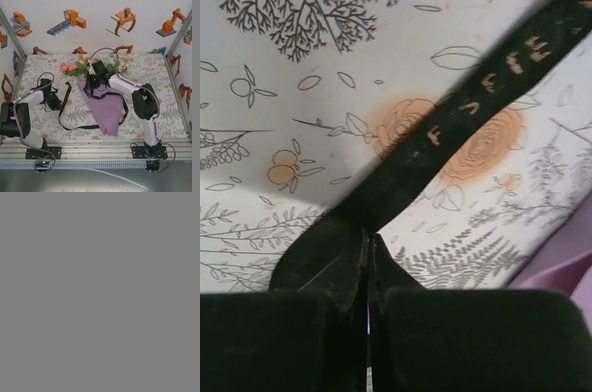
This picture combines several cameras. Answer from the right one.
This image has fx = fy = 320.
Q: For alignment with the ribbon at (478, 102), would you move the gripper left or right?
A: right
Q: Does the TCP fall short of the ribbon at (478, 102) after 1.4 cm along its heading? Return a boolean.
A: true
